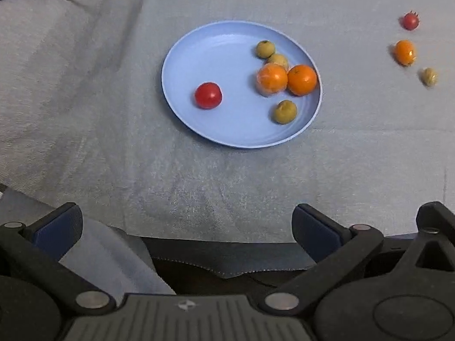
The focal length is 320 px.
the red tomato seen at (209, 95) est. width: 0.03 metres.
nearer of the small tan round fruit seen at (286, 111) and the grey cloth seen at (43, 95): The grey cloth.
